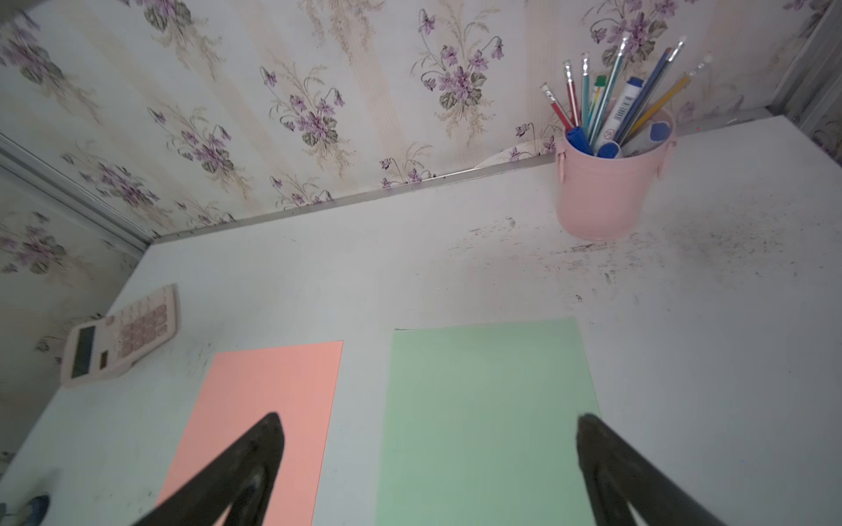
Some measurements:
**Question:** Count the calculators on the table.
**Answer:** There is one calculator on the table.

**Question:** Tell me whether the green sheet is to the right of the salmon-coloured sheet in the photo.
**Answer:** Yes, the green sheet is to the right of the salmon-coloured one.

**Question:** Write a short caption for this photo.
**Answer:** White desk against floral wallpaper

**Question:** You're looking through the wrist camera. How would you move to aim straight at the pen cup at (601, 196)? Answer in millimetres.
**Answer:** right: 185, up: 5

